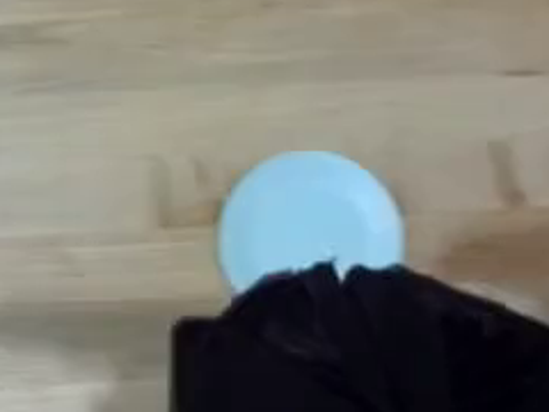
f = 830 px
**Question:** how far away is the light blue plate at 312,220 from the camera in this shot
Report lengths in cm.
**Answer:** 53 centimeters.

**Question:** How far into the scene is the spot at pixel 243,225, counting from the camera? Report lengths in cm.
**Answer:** 52 centimeters.

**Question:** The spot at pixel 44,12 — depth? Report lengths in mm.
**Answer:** 526 millimeters.

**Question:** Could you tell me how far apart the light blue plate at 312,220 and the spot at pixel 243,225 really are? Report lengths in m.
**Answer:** 0.04 meters.

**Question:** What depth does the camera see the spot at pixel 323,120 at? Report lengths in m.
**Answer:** 0.55 meters.

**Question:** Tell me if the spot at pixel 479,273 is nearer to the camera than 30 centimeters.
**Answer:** Nope.

